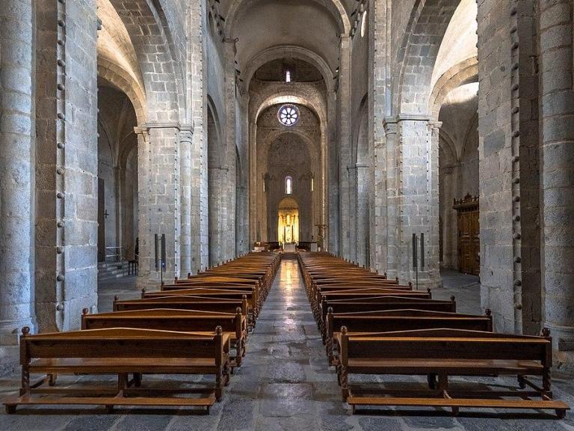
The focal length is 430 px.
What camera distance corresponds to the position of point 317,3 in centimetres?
2101

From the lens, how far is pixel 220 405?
3.52 m

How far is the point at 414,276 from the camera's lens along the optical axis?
11330 millimetres

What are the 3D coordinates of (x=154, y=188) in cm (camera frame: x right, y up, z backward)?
(-359, 72, -1165)

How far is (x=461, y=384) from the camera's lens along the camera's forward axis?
4.03 metres

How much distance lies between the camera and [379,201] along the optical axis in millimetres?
12378

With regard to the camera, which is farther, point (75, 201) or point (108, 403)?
point (75, 201)

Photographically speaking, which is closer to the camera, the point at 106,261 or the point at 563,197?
the point at 563,197

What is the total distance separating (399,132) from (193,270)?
7.02m

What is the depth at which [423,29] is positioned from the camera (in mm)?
10447

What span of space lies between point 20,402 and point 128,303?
1.71 metres

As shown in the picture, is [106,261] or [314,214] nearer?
[106,261]

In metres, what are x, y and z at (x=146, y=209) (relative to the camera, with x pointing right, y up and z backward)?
(-3.78, 0.15, -11.62)

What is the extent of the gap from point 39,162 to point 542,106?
225 inches

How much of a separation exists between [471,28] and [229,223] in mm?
12034

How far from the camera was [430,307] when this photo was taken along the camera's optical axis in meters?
5.00

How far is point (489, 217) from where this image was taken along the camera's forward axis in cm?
566

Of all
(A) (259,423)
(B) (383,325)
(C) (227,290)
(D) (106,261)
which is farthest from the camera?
(D) (106,261)

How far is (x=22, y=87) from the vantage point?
15.3 ft

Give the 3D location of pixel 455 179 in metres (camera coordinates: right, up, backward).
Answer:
(7.82, 1.65, -19.95)

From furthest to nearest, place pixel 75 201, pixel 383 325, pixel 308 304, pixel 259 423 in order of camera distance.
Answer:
pixel 308 304, pixel 75 201, pixel 383 325, pixel 259 423

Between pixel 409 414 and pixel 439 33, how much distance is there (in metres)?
9.69

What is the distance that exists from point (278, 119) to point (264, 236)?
9594mm
